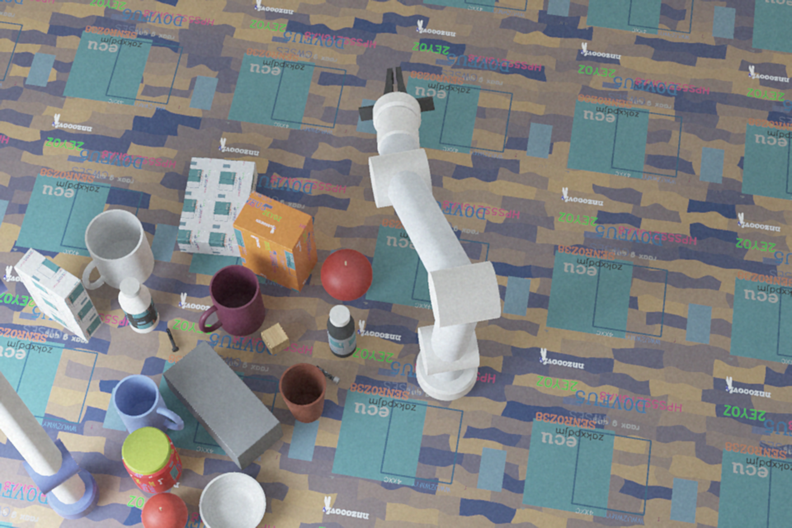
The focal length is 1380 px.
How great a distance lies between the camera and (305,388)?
214.8 cm

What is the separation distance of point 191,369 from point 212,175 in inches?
13.79

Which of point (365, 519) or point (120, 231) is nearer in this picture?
point (365, 519)

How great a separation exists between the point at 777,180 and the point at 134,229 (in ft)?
3.515

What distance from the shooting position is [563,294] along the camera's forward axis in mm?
2238

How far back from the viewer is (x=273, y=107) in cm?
239.0

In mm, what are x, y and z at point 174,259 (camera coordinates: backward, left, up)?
(-2269, 363, 7)

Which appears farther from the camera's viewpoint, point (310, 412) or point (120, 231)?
point (120, 231)

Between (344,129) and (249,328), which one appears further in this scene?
(344,129)

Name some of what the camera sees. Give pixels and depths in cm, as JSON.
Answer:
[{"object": "box", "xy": [58, 294], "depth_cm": 205.8}]

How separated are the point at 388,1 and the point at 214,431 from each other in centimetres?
87.0

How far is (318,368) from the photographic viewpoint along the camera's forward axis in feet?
7.141

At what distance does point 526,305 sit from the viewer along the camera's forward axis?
2230mm

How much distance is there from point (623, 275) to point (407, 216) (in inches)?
20.26

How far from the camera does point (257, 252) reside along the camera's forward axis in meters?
2.171

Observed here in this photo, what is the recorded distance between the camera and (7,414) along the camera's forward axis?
175.2cm

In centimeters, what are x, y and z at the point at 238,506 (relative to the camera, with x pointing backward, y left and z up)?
(-208.9, 23.9, -36.7)

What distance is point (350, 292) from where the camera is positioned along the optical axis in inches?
85.92
